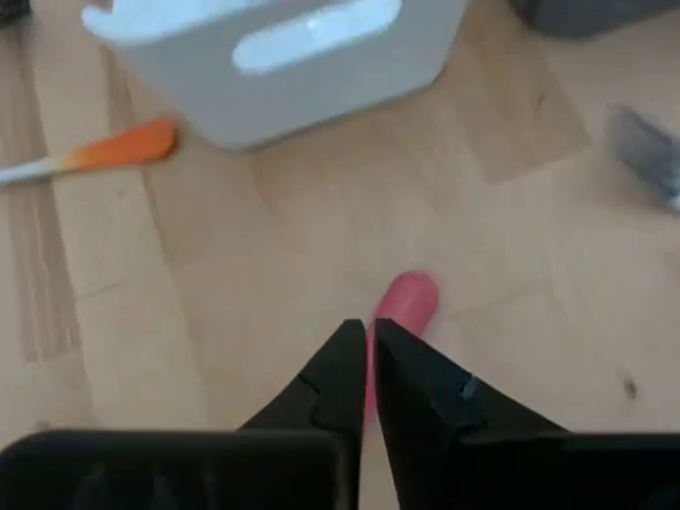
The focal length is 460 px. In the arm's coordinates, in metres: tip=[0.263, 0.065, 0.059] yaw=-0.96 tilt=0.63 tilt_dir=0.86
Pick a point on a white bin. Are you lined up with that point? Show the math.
White bin: pixel (265, 65)
Where the gripper would land if it went straight down: (383, 349)
Offset right in the picture ≈ -0.035 m
Offset up in the picture ≈ 0.095 m
Picture right, in the arm's axes = (cos(yaw), sin(yaw)) = (cos(-0.96), sin(-0.96)) = (0.574, -0.819)
Picture up, in the arm's axes = (-sin(yaw), cos(yaw)) = (0.819, 0.574)
Move = offset right × picture right + offset up × picture up = -0.035 × (0.574, -0.819) + 0.095 × (0.819, 0.574) = (0.058, 0.083) m
Goal = tip + move = (0.263, 0.065) + (0.058, 0.083) = (0.321, 0.148) m
Length of the move = √(0.058² + 0.083²) = 0.101 m
Lined up (within 0.02 m)? 0.101 ≥ 0.02, so no
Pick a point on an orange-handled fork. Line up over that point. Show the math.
Orange-handled fork: pixel (139, 146)
Where the gripper would land if it went straight down: (383, 349)
Offset right in the picture ≈ -0.110 m
Offset up in the picture ≈ 0.093 m
Picture right, in the arm's axes = (cos(yaw), sin(yaw)) = (cos(-0.96), sin(-0.96)) = (0.574, -0.819)
Picture up, in the arm's axes = (-sin(yaw), cos(yaw)) = (0.819, 0.574)
Move = offset right × picture right + offset up × picture up = -0.110 × (0.574, -0.819) + 0.093 × (0.819, 0.574) = (0.013, 0.143) m
Goal = tip + move = (0.263, 0.065) + (0.013, 0.143) = (0.276, 0.208) m
Length of the move = √(0.013² + 0.143²) = 0.144 m
Already lined up (within 0.02 m)? 0.144 ≥ 0.02, so no
